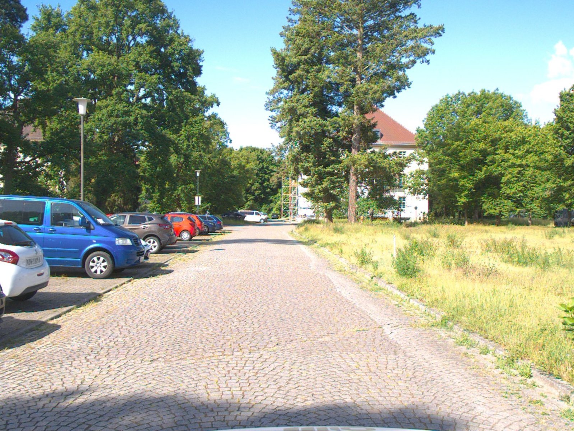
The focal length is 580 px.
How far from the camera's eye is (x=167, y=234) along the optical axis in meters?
23.6

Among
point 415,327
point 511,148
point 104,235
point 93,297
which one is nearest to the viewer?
point 415,327

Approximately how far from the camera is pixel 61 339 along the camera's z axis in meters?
7.53

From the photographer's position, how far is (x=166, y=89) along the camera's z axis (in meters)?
65.4

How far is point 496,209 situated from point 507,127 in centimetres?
830

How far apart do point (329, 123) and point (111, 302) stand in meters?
45.4

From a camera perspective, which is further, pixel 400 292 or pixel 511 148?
pixel 511 148

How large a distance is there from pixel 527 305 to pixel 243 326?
13.3 ft

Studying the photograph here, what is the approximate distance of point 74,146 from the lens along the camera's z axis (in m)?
52.0

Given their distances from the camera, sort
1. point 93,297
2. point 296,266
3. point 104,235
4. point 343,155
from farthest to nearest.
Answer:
point 343,155, point 296,266, point 104,235, point 93,297

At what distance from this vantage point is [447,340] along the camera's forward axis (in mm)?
7412

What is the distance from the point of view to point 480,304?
8755 millimetres

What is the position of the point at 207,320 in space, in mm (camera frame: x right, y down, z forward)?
(-1151, 1447, 8391)

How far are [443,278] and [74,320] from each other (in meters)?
6.56

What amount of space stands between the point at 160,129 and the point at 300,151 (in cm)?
2447

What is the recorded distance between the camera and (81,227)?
1464cm

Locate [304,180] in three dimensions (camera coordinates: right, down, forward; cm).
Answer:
(168, -328, 5636)

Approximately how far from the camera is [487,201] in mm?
59358

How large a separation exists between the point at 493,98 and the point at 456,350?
249ft

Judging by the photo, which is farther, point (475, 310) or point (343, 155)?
point (343, 155)

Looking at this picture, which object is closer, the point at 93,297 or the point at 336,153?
the point at 93,297

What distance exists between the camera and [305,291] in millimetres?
11562

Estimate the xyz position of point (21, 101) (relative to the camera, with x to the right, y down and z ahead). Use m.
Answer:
(-24.31, -9.98, 53.49)
